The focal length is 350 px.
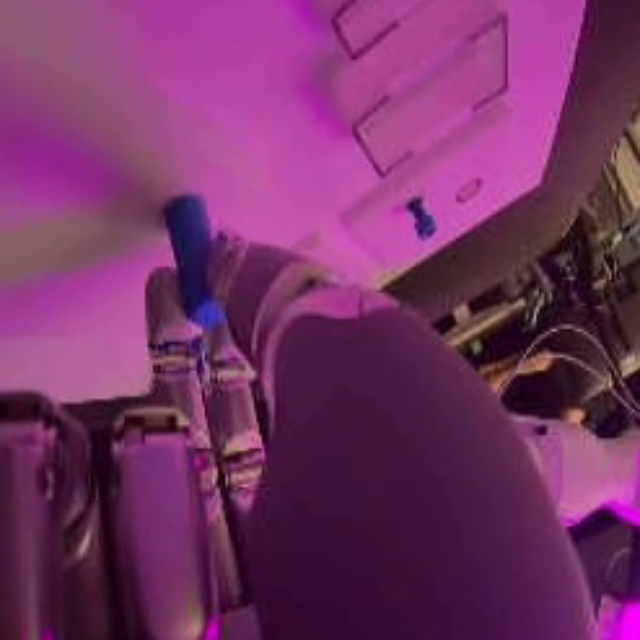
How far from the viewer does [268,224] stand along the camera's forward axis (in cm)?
18.7

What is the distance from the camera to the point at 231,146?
5.22 inches

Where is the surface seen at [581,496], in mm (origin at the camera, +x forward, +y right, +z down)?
(331, 320, 155)

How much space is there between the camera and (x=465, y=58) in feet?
0.382

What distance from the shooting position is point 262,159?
14.6 centimetres

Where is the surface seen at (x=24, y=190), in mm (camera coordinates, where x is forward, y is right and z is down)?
(92, -98, -40)

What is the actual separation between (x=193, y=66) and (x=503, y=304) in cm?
174.1

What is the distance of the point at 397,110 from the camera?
0.425 ft

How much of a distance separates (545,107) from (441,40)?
0.142 metres

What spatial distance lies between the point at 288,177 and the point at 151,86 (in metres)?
0.078

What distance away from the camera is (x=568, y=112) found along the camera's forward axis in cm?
21.1

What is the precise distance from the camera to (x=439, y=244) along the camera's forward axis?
1.068 feet

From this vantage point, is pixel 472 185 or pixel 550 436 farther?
pixel 550 436

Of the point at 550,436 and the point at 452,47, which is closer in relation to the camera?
the point at 452,47

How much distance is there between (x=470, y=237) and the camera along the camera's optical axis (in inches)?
13.66

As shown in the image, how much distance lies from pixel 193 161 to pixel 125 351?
0.142 m
